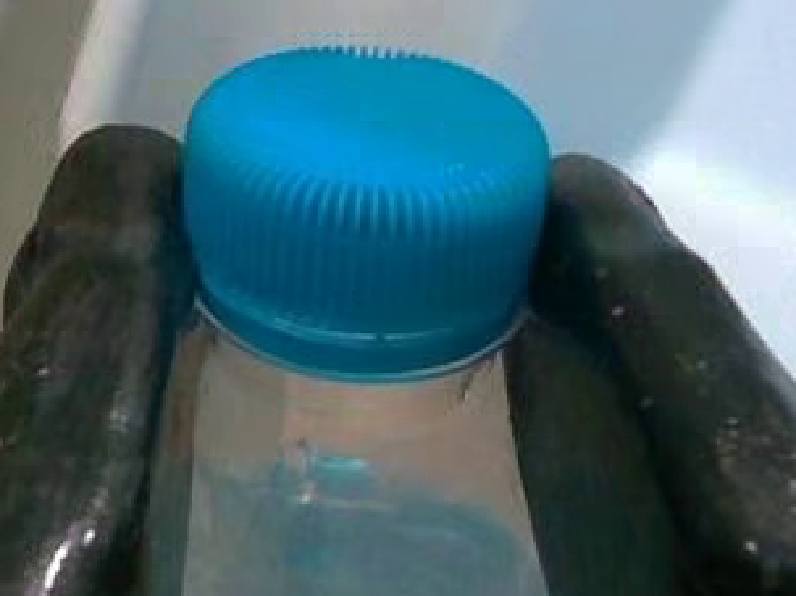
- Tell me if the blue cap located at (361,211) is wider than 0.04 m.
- no
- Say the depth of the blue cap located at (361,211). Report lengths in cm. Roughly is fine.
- Maybe 8 cm.
